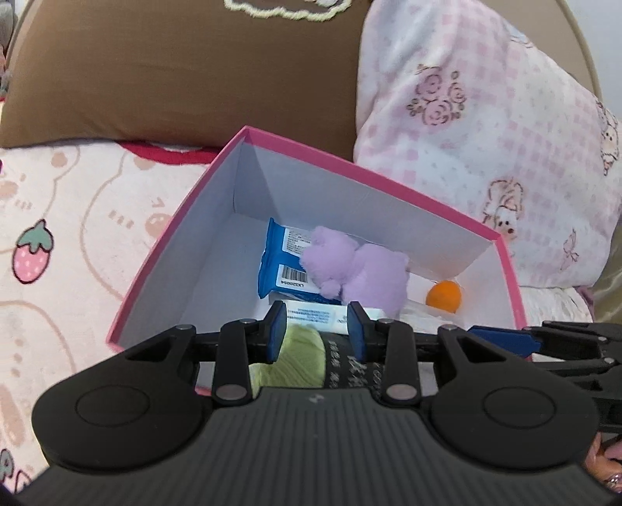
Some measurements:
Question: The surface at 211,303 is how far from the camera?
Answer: 24.1 cm

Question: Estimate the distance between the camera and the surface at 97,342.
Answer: 18.1 cm

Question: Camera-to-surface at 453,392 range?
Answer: 5.6 cm

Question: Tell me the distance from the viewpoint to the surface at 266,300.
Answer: 26.0 cm

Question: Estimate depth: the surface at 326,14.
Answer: 26.1 cm

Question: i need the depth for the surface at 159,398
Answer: 5.3 cm

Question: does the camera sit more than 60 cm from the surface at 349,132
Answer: no

